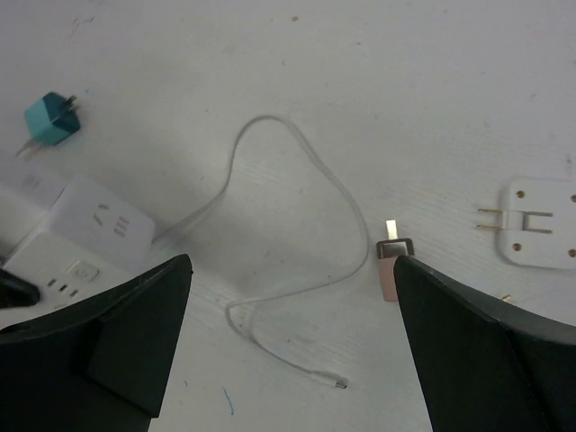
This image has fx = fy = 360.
Seen from the camera, does reaching the narrow white socket adapter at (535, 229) from its right put the hand between the plug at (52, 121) and the narrow white socket adapter?
1. no
2. yes
1
Would nudging the camera rightward bring the narrow white socket adapter closer to the middle of the view?
1. yes
2. no
1
Which is safer from a crop that removes the bottom part of the photo, the narrow white socket adapter or the plug?
1. the narrow white socket adapter
2. the plug
2
To keep clear of the plug, which way should the gripper head, right or left, from the camera's view?
1. right
2. left
1
